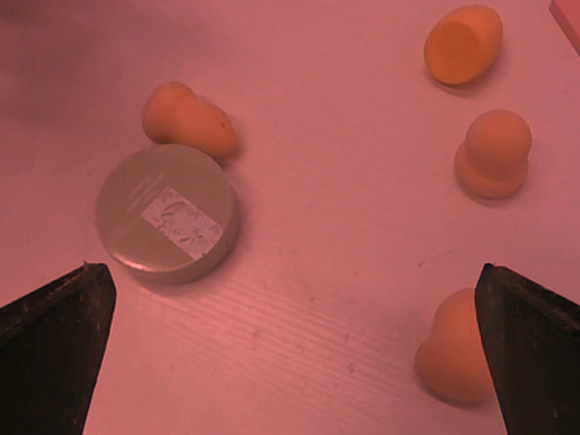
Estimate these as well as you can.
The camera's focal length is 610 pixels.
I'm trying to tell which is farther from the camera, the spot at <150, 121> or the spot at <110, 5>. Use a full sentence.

Between the spot at <150, 121> and the spot at <110, 5>, the one lying at greater depth is the spot at <110, 5>.

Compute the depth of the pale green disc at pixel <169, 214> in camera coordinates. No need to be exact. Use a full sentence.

The camera is separated from the pale green disc at pixel <169, 214> by 0.33 m.

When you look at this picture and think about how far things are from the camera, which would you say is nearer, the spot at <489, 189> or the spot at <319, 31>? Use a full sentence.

Between the spot at <489, 189> and the spot at <319, 31>, the one closer to the camera is the spot at <489, 189>.

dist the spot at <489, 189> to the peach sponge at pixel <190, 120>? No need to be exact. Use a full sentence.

The actual distance between the spot at <489, 189> and the peach sponge at pixel <190, 120> is close to 0.17 m.

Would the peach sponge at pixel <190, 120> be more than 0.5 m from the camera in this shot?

no

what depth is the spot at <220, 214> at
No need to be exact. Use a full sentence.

The scene depth at the spot at <220, 214> is 0.33 m.

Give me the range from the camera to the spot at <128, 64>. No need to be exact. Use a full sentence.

The range from the camera to the spot at <128, 64> is 0.40 m.

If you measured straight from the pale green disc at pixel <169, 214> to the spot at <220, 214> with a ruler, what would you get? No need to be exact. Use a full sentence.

The pale green disc at pixel <169, 214> and the spot at <220, 214> sit about 0.03 m from each other.

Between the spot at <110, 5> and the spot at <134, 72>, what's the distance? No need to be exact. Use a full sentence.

The direct distance between the spot at <110, 5> and the spot at <134, 72> works out to 0.06 m.

